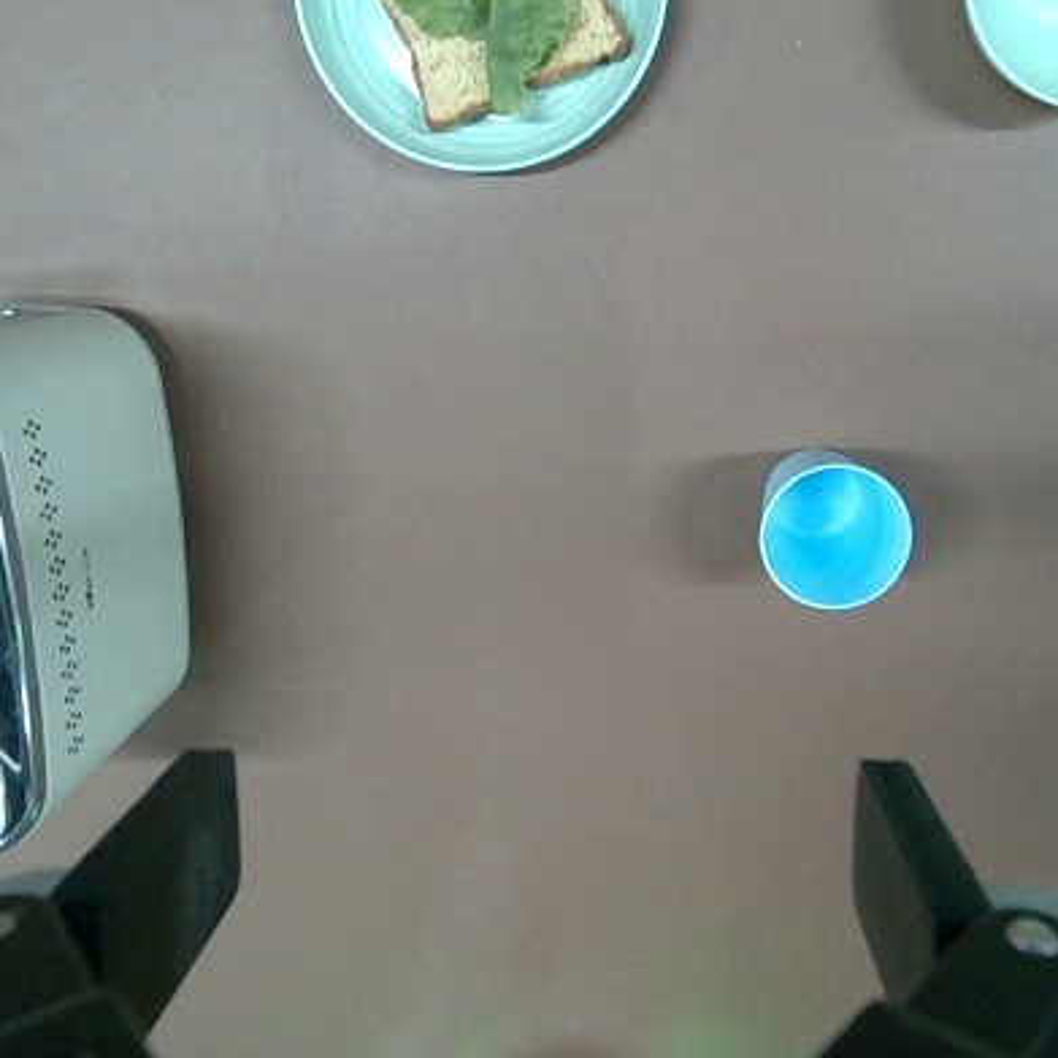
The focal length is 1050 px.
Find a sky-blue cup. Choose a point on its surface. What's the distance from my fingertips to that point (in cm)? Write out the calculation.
Where the fingertips would meet: at (548, 816), depth: about 16.4 cm
Sky-blue cup: at (837, 529), depth: about 59.5 cm
Ahead = object depth - fingertip depth = 59.5 - 16.4 = 43.1 cm
Right of the fingertips: about 13.7 cm
Down from the fingertips: about -0.1 cm
Distance = sqrt(ahead^2 + right^2 + down^2) = sqrt(43.1^2 + 13.7^2 + (-0.1)^2) = 45.2 cm
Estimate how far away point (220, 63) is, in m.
0.585
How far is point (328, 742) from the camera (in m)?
0.662
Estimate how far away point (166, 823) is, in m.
0.129
